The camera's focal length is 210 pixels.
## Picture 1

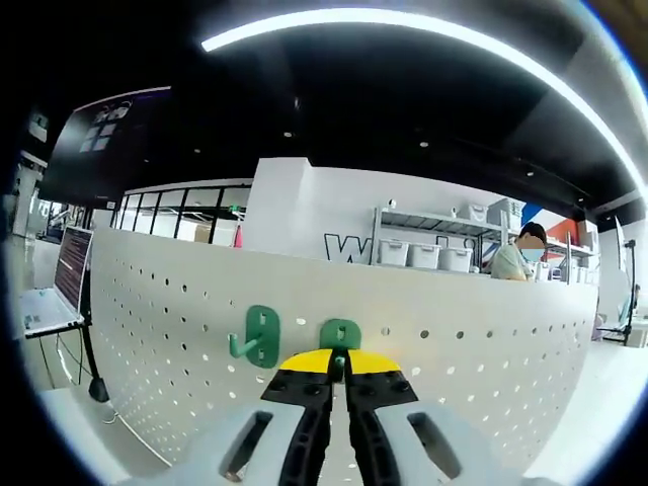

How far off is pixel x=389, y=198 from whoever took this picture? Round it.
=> 9 ft
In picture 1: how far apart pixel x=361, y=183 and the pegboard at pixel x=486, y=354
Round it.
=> 9 ft
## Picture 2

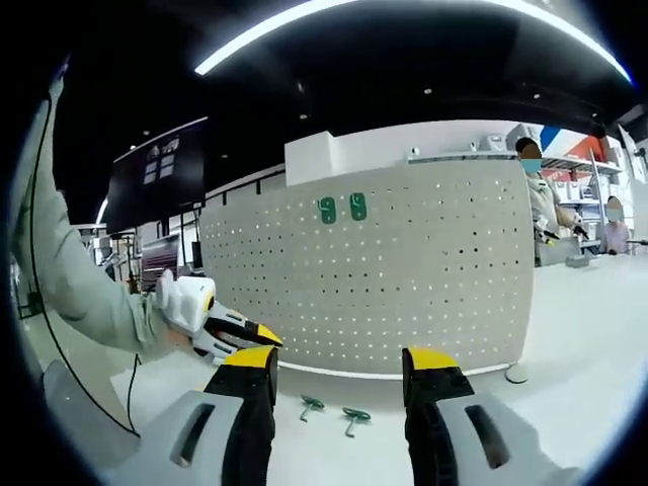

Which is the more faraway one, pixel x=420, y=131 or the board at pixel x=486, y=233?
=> pixel x=420, y=131
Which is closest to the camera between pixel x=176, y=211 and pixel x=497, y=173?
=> pixel x=497, y=173
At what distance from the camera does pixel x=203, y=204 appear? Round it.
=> 2 ft
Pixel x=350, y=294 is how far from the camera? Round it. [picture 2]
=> 1 ft
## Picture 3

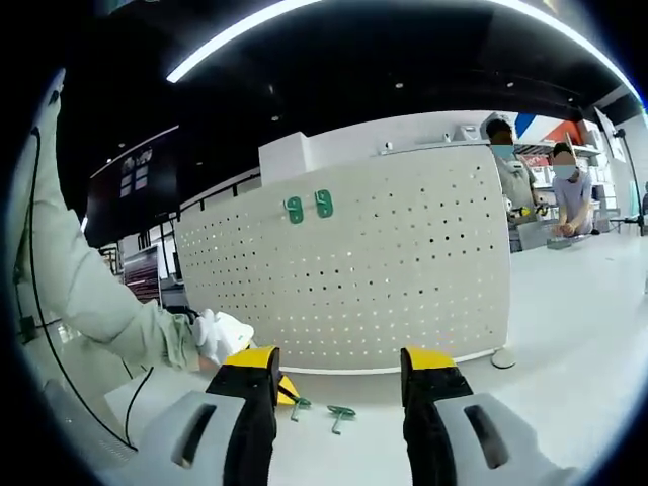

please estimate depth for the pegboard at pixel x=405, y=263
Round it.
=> 1 ft
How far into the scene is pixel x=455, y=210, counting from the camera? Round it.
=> 1 ft
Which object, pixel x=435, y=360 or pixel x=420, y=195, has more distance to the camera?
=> pixel x=420, y=195
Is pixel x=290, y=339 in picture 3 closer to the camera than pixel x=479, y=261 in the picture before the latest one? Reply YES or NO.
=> NO
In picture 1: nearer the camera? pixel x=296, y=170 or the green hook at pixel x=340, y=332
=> the green hook at pixel x=340, y=332
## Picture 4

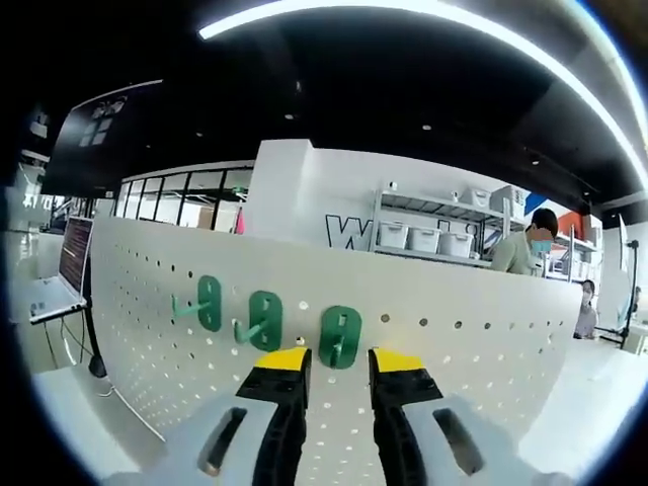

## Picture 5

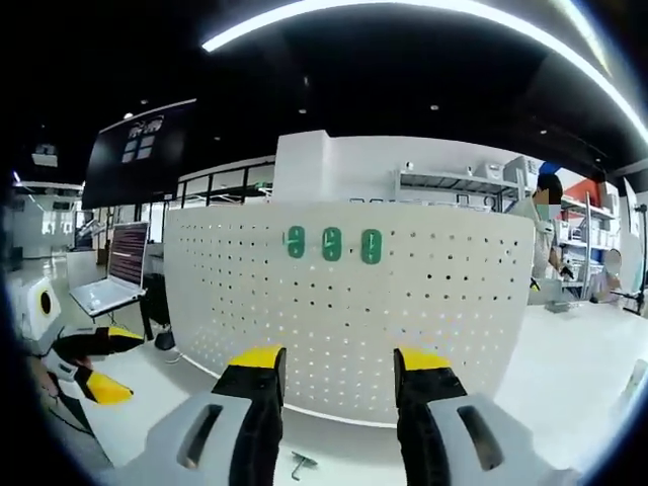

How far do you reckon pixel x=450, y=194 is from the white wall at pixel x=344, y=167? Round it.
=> 5 ft
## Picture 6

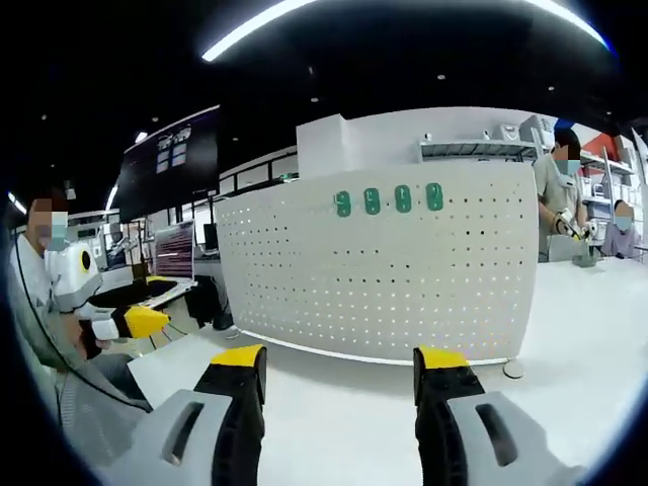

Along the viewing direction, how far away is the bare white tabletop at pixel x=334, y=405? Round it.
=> 1 ft
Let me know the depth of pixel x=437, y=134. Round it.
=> 7 ft
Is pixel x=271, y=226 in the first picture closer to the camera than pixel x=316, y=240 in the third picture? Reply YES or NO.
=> NO
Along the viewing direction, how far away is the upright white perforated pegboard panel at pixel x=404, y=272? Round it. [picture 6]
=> 1 ft
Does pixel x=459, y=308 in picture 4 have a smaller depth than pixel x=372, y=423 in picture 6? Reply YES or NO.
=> YES
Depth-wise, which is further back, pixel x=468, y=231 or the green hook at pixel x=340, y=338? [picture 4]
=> pixel x=468, y=231
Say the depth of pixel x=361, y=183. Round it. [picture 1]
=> 9 ft
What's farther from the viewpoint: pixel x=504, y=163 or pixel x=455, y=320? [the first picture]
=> pixel x=504, y=163
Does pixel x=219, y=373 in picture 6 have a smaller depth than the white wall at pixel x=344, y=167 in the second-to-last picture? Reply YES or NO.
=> YES
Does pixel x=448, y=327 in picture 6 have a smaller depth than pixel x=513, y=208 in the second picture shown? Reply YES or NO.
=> NO
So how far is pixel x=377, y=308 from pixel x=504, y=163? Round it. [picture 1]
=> 10 ft
